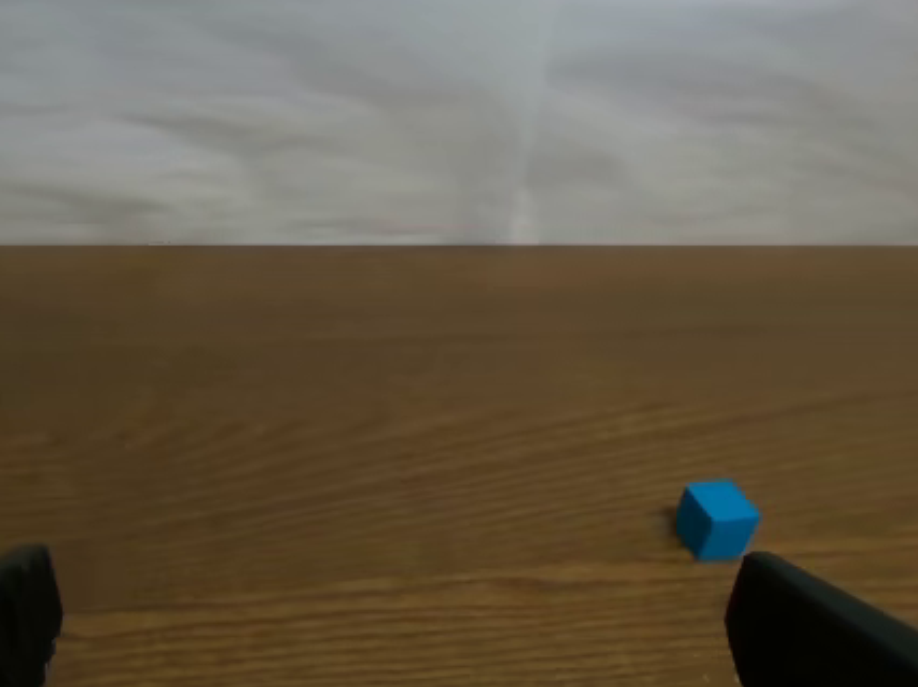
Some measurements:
> Sideways move to line up with the blue cube located at (x=718, y=517), please.
right by 148 mm
> How far ahead along the tool axis is the blue cube located at (x=718, y=517) from the TCP?
about 200 mm
